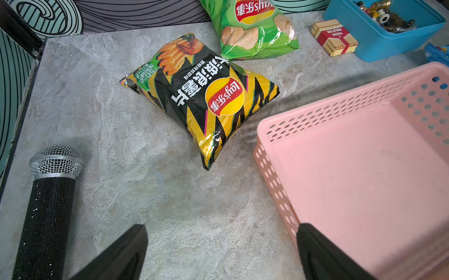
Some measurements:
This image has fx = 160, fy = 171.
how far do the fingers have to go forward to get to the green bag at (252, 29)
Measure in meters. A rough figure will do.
0.29 meters
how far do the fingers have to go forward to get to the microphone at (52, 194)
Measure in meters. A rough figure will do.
0.08 meters
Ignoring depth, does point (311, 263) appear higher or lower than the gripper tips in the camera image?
lower
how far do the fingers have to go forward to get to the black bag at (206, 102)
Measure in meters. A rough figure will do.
0.16 meters
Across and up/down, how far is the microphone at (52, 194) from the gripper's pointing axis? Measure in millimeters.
198 millimeters to the left and 45 millimeters down
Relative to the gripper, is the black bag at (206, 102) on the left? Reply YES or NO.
YES
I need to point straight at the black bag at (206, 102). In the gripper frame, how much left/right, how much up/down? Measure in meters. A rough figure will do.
0.02 meters to the left and 0.04 meters up
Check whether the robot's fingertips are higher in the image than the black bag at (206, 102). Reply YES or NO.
NO
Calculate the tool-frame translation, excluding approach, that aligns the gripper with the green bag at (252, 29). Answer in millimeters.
58 millimeters to the right and 132 millimeters up
